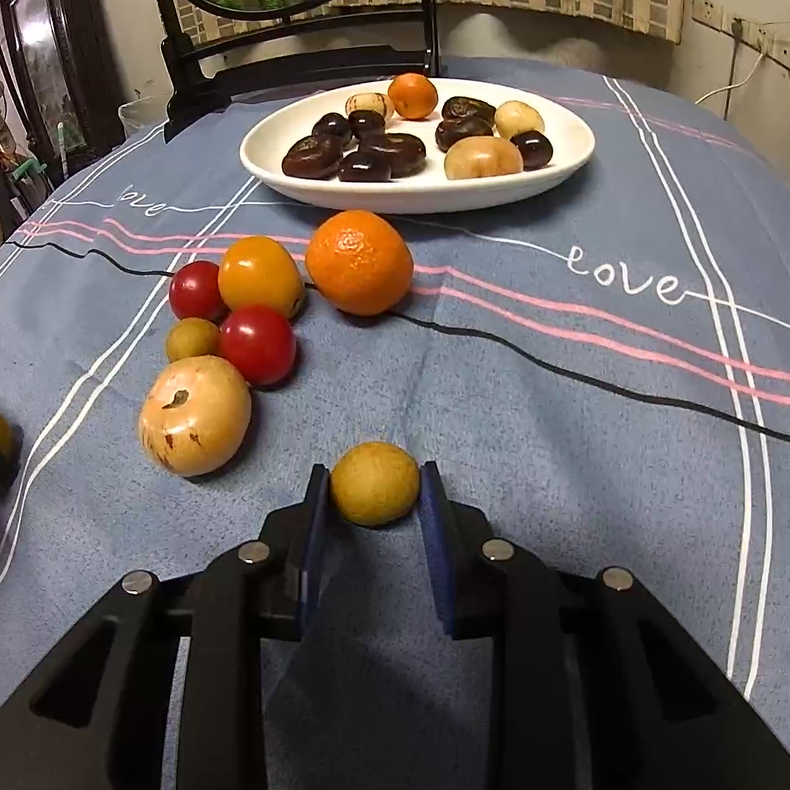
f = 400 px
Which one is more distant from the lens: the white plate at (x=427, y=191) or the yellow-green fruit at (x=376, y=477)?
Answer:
The white plate
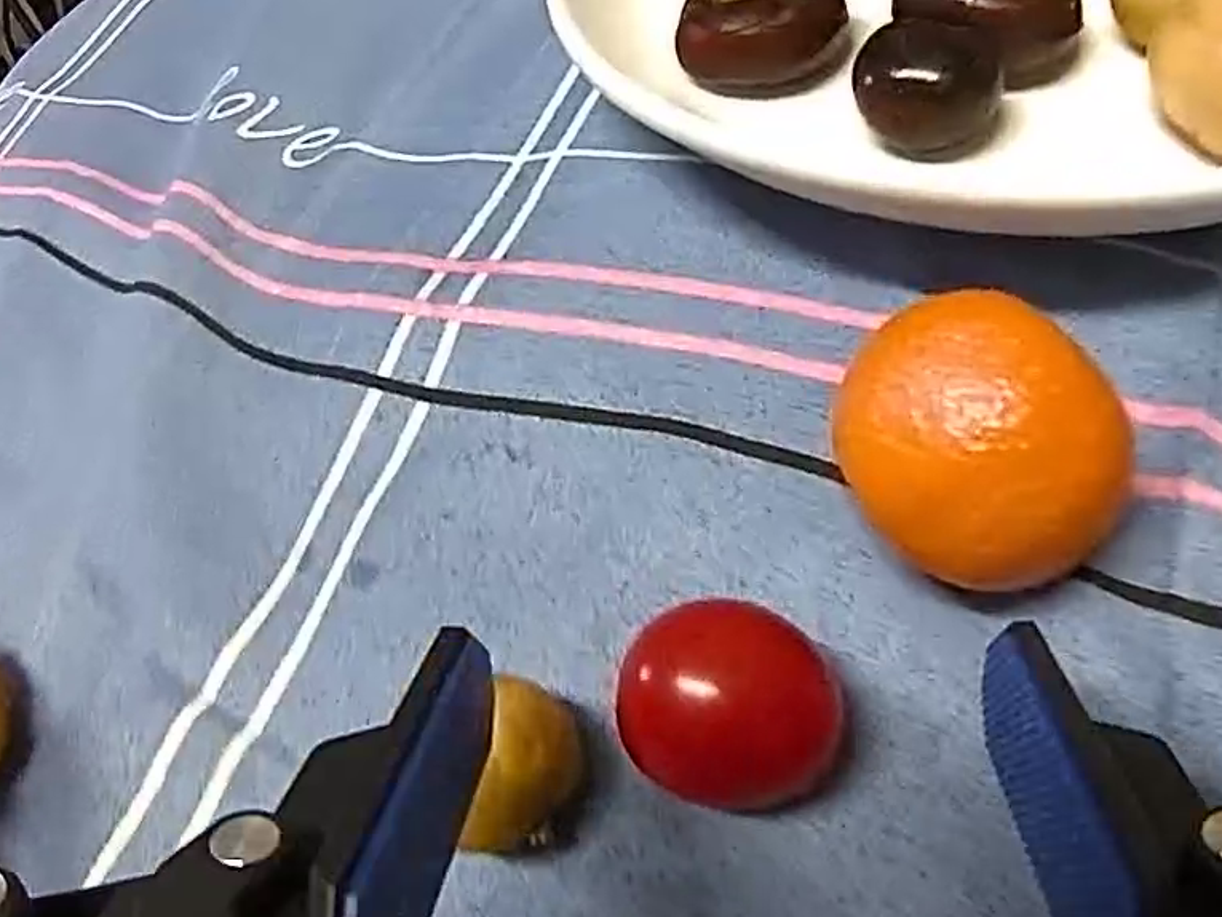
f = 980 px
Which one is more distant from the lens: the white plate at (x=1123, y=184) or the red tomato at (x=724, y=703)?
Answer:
The white plate
